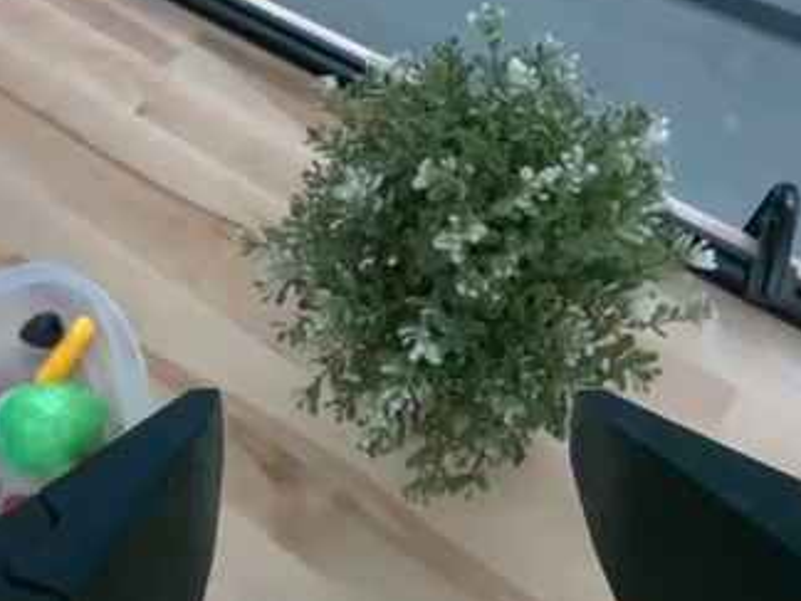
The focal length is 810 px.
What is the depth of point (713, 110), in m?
1.619
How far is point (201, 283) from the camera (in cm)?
51.8
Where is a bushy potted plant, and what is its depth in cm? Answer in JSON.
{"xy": [470, 265], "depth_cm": 28.8}
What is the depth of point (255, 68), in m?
0.595
